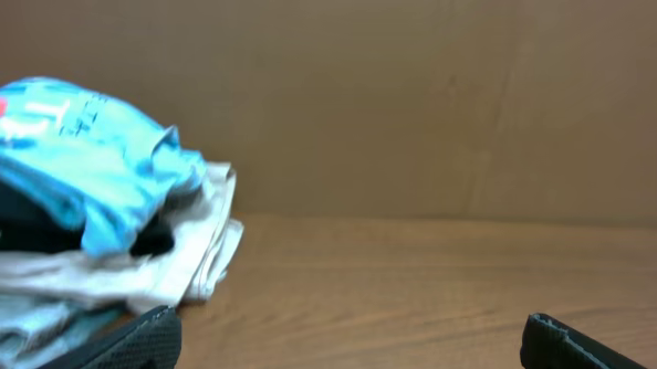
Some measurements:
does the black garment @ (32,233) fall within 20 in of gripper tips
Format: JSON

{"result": true}

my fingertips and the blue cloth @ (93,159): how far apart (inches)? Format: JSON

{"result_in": 12.8}

